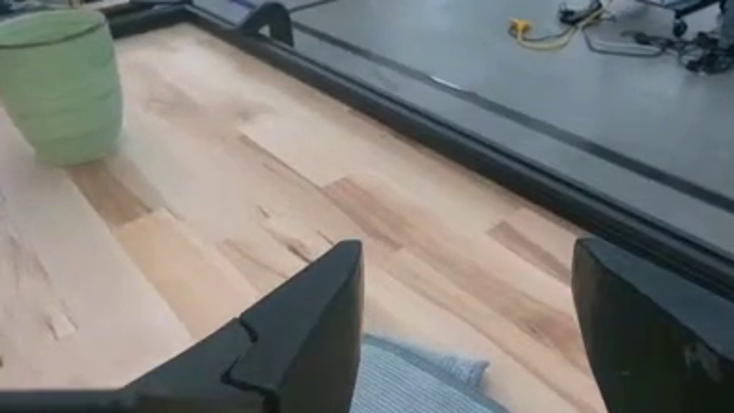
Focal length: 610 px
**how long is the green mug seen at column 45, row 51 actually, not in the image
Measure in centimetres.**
12.1

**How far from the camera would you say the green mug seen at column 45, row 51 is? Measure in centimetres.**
41.9

